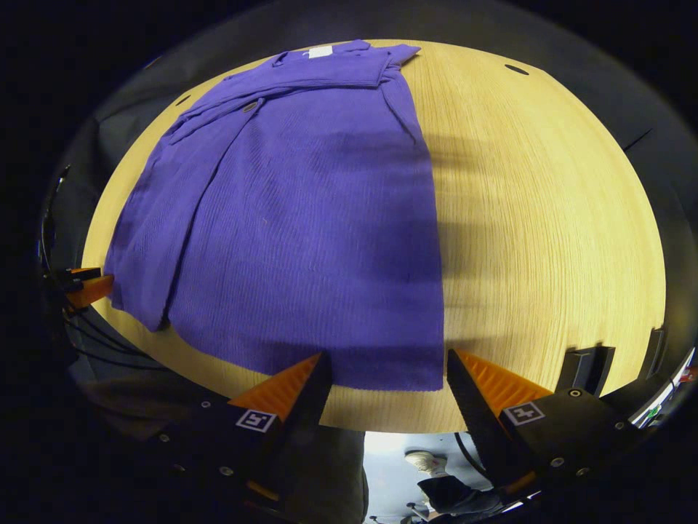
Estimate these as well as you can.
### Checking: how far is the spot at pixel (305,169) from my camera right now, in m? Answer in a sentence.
The spot at pixel (305,169) has a depth from the camera of 0.165 m.

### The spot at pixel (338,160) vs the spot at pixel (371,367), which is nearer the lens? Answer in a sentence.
Of the spot at pixel (338,160) and the spot at pixel (371,367), nearest the camera position is the spot at pixel (371,367).

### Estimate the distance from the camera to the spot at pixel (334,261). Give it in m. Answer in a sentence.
The spot at pixel (334,261) appears at a camera distance of 0.145 m.

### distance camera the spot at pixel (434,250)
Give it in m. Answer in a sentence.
The camera is separated from the spot at pixel (434,250) by 0.136 m.

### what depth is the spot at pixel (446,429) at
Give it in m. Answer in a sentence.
Looking through the camera, the spot at pixel (446,429) is about 0.113 m away.

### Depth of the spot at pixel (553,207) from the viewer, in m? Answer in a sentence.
In this image, the depth of the spot at pixel (553,207) is roughly 0.130 m.

